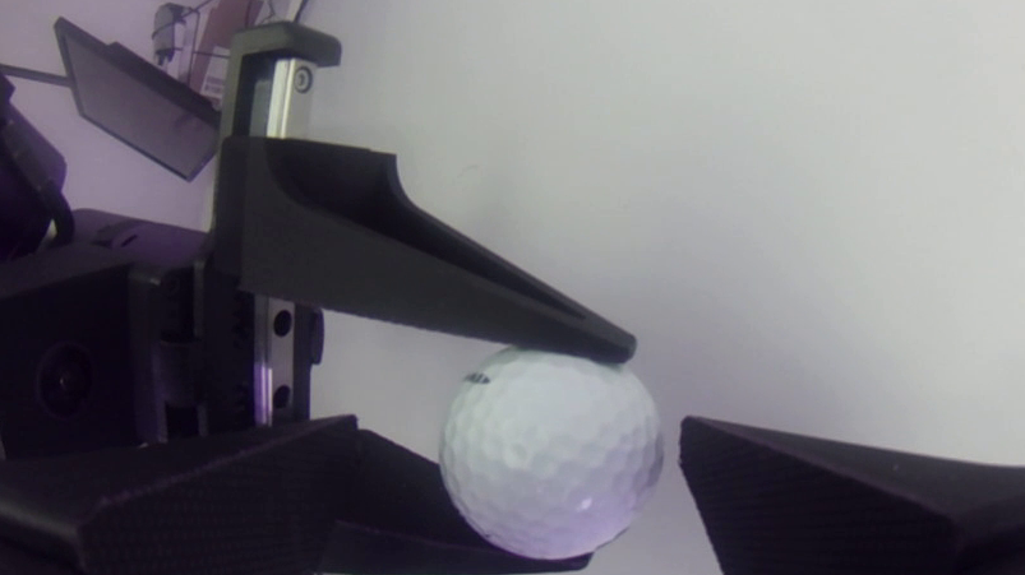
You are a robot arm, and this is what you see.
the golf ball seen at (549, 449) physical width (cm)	4.1
